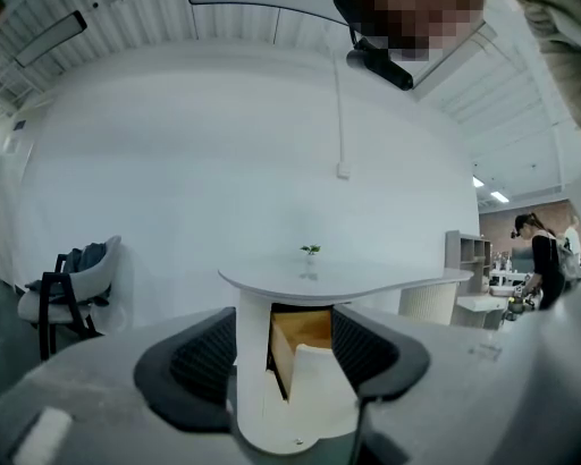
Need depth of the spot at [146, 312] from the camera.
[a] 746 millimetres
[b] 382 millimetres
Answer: a
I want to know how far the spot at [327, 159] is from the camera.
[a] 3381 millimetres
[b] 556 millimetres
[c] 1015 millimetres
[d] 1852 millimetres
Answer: c
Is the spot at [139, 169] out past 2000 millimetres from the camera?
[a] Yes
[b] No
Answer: b
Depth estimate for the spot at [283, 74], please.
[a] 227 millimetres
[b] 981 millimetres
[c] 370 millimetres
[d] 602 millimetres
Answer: b
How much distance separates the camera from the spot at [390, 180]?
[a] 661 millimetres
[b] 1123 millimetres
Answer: b
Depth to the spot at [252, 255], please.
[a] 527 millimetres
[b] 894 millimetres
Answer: b
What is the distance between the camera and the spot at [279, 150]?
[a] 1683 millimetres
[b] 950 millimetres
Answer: b
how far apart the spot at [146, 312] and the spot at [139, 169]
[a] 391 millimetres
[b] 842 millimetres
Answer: b
